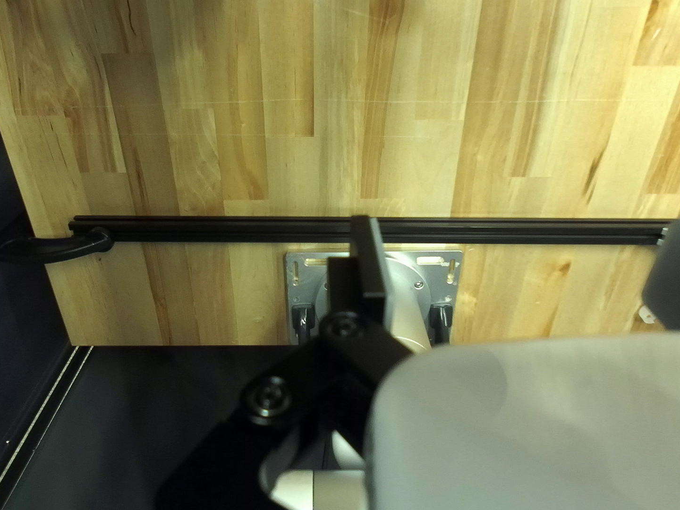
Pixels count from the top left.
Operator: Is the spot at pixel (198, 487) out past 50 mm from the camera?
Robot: yes
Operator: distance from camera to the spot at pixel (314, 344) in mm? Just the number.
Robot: 103
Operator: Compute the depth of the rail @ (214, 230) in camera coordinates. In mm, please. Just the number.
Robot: 499
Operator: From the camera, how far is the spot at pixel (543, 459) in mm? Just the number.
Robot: 63
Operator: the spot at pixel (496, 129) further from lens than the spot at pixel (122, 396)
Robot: no
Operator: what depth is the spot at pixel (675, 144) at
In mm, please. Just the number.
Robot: 487
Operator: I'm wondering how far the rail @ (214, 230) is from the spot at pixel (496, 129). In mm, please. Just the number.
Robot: 288
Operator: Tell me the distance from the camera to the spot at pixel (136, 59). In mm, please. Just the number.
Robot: 420
